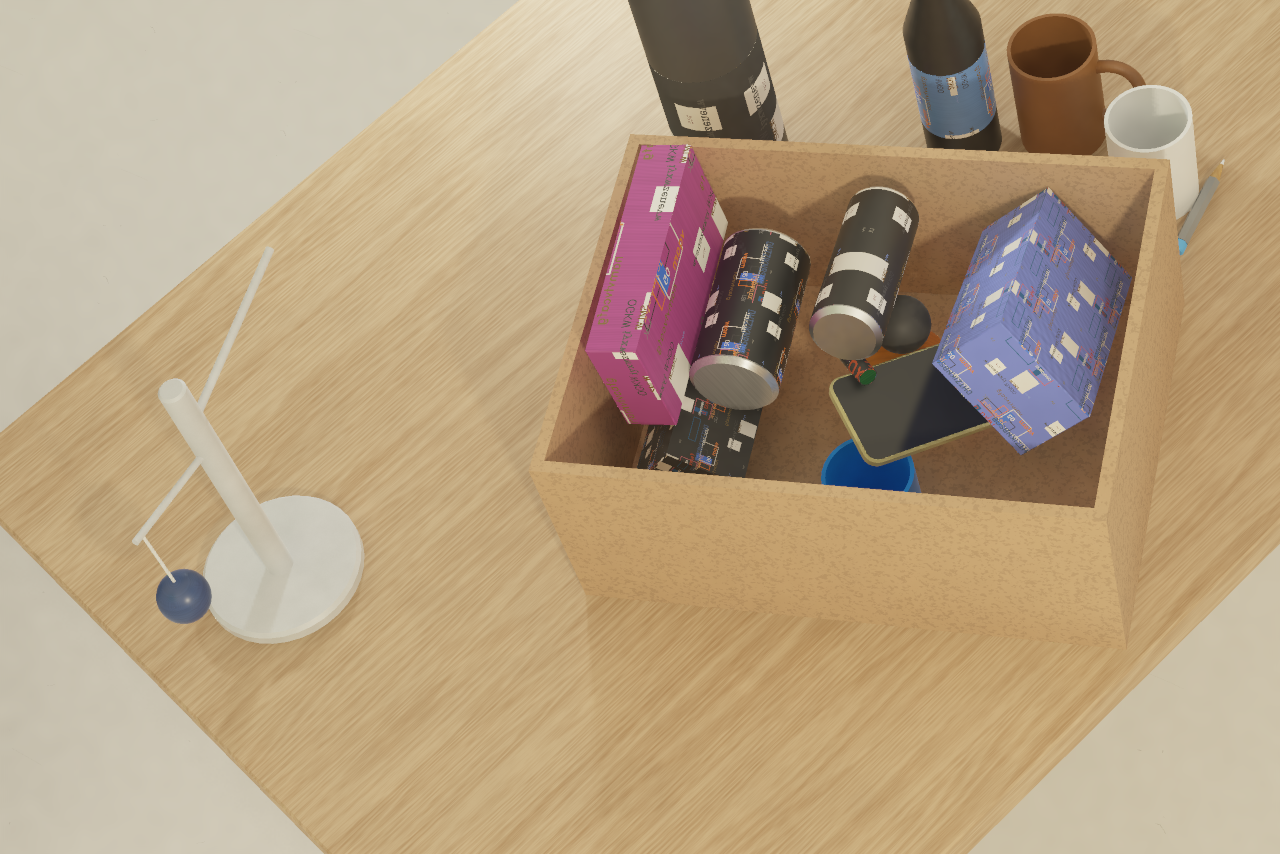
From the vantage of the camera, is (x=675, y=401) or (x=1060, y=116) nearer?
(x=675, y=401)

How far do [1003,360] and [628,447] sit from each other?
340mm

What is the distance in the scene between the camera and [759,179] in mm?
2079

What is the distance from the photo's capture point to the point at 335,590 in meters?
2.104

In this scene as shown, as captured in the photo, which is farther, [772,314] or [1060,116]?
[1060,116]

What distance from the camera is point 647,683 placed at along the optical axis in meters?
2.016

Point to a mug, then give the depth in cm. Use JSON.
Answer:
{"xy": [1060, 84], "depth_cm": 211.9}

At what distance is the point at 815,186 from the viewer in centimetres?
207.0

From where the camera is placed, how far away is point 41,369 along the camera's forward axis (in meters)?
3.398

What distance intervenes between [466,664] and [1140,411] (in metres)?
0.526

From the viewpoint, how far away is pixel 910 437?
1.957 metres

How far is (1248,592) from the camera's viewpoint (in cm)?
286.6

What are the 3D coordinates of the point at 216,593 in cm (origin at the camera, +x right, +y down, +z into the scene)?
(-32.2, 12.7, 212.7)

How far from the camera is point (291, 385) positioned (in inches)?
88.31

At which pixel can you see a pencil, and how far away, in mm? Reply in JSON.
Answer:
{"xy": [1199, 208], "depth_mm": 2131}

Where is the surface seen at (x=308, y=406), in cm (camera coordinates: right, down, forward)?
(-26.4, -1.6, 222.7)

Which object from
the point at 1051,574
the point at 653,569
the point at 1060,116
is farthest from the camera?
the point at 1060,116

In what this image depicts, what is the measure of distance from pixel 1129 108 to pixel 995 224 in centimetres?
17.6

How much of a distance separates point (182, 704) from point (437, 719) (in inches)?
8.03
